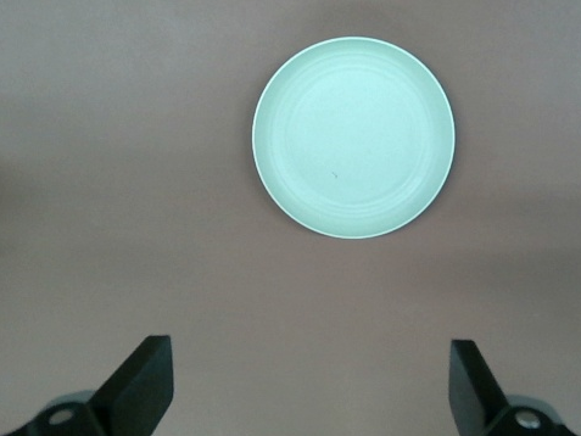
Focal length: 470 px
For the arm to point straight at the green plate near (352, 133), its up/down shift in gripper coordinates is 0.066 meters up.
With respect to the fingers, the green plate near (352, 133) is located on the right.
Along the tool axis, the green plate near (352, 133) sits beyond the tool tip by 0.392 meters.
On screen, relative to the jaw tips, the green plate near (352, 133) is higher.
